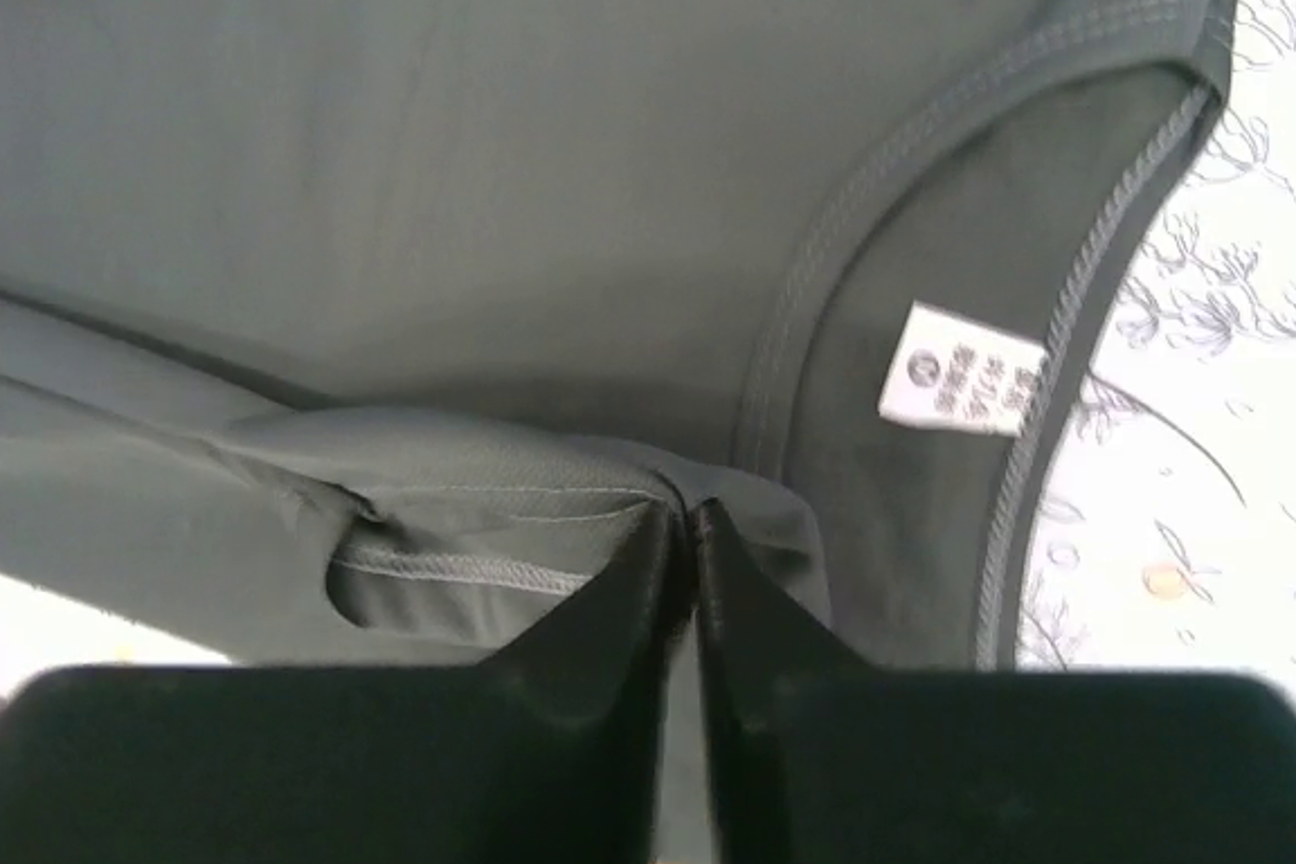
the white neck label est. width: 3.1 cm.
the grey shirt camera depth: 22.0 cm.
